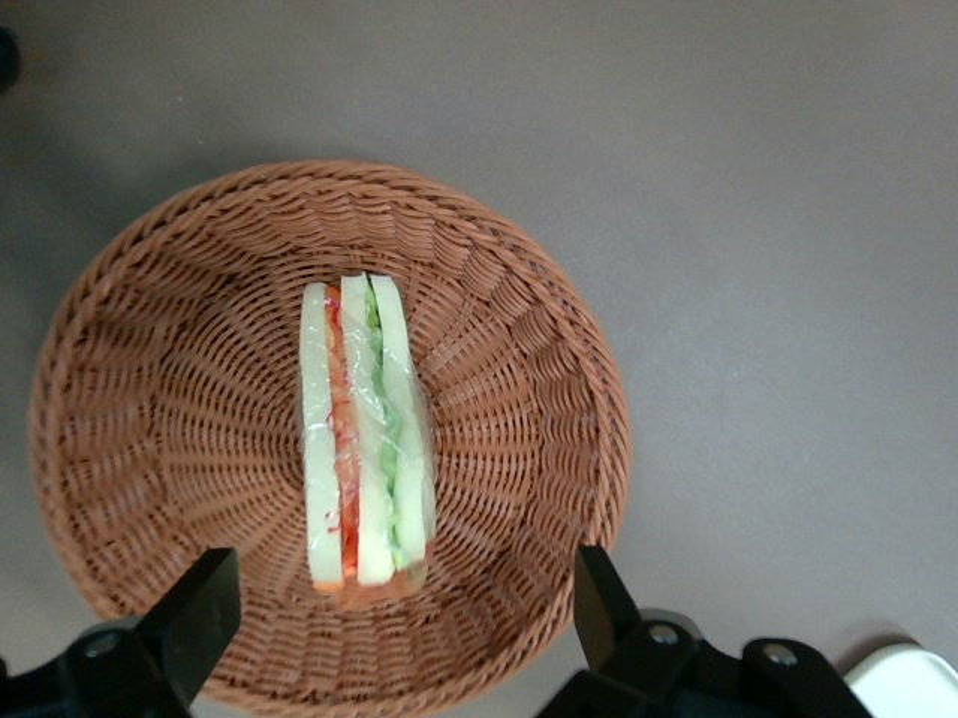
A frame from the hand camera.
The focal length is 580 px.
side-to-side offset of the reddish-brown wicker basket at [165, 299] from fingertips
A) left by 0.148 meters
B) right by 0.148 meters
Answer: A) left by 0.148 meters
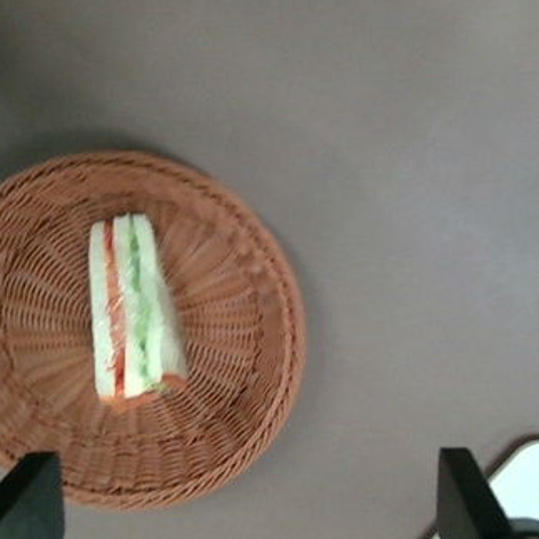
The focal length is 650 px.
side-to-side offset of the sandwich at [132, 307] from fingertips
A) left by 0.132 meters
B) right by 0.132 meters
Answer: A) left by 0.132 meters
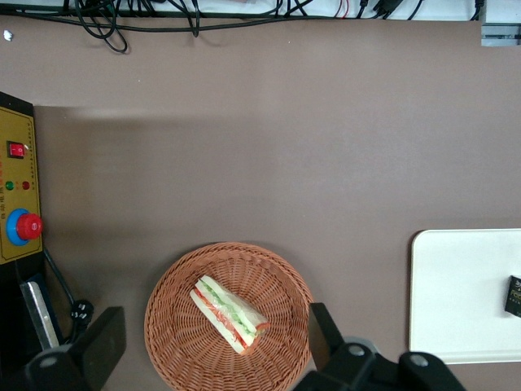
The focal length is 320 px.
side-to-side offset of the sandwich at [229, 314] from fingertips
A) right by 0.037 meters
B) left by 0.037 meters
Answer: B) left by 0.037 meters
